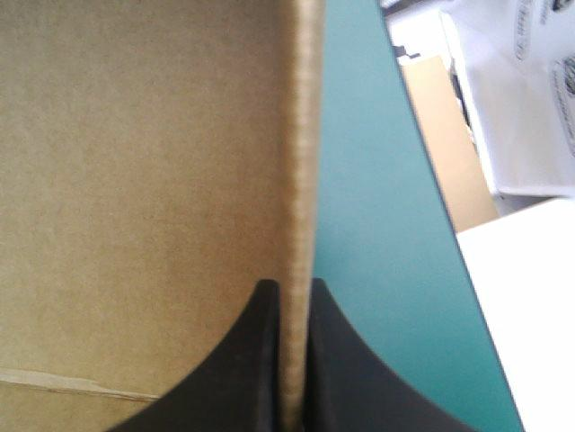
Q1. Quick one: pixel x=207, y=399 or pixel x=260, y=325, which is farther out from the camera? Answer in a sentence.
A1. Between pixel x=260, y=325 and pixel x=207, y=399, the object deeper in the scene is pixel x=260, y=325.

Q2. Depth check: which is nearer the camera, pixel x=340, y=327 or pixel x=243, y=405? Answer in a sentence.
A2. The nearer to the camera, of pixel x=340, y=327 and pixel x=243, y=405, is pixel x=243, y=405.

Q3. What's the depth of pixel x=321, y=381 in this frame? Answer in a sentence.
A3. Along the camera's viewing axis, pixel x=321, y=381 is 7.4 cm out.

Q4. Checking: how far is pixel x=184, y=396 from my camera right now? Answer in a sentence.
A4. Seen from the camera, pixel x=184, y=396 lies at a depth of 6.8 cm.

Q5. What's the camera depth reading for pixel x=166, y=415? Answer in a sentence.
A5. From the look of it, pixel x=166, y=415 is 6.2 cm from the camera.

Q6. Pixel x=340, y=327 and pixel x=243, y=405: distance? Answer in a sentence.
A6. The straight-line distance between pixel x=340, y=327 and pixel x=243, y=405 is 3.3 cm.

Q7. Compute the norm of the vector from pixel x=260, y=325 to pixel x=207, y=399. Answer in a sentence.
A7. Pixel x=207, y=399 lies at a distance from pixel x=260, y=325 of about 2.7 cm.

